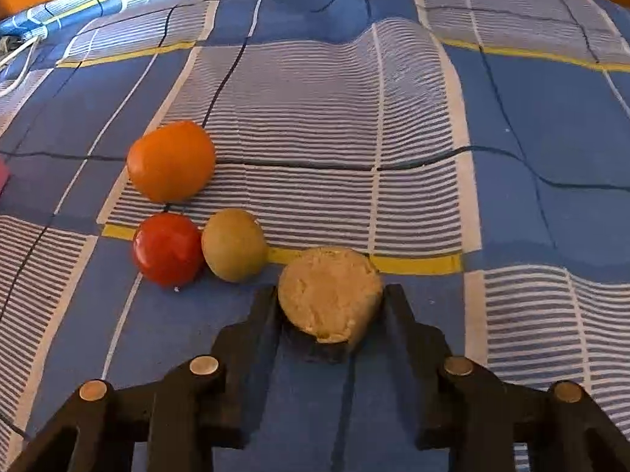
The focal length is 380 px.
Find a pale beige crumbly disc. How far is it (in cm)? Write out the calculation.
Position in the image: (329, 302)
Endpoints: (285, 266), (372, 317)
Span in the image = sqrt((372 - 285)**2 + (317 - 266)**2) = 101 px
Actual span ~ 3.1 cm
Distance from the camera = focal length * actual span / span in the image = 380 * 3.1 / 101 = 11.7 cm
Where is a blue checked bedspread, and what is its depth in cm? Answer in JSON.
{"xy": [551, 196], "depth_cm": 14.9}
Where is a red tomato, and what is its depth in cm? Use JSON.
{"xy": [166, 247], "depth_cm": 13.0}
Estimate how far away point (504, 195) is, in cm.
13.5
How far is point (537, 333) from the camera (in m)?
0.104
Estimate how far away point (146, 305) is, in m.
0.135
